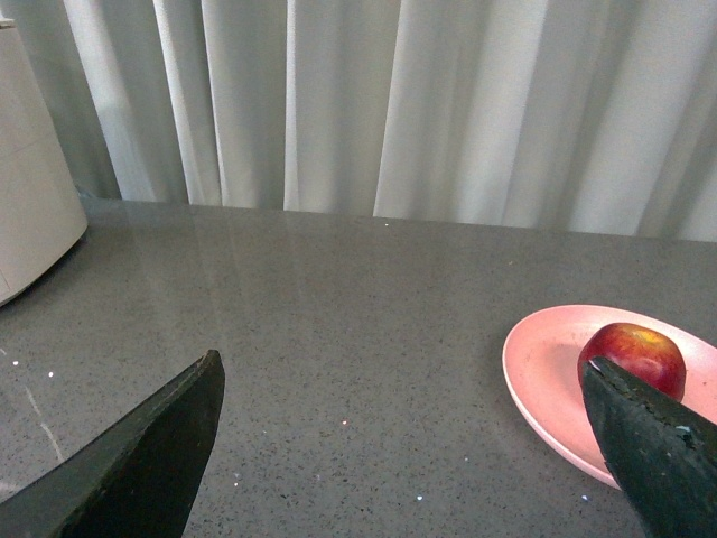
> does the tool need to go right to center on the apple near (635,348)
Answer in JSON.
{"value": true}
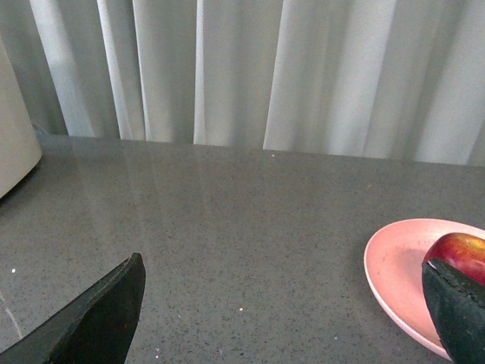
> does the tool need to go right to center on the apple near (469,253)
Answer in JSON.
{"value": true}
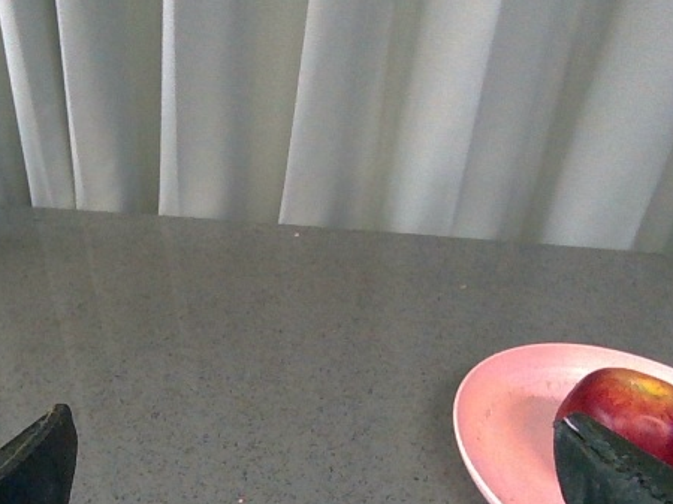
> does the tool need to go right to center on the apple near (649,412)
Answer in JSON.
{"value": true}
